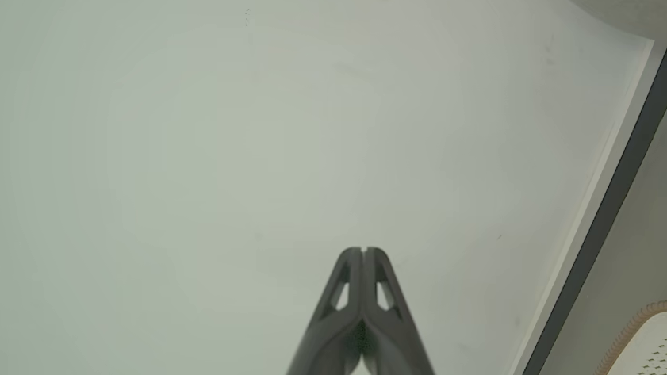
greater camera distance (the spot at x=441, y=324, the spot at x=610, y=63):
The spot at x=441, y=324
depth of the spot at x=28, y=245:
66.9 cm
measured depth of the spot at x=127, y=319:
73.7 cm
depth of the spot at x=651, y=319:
38.3 cm
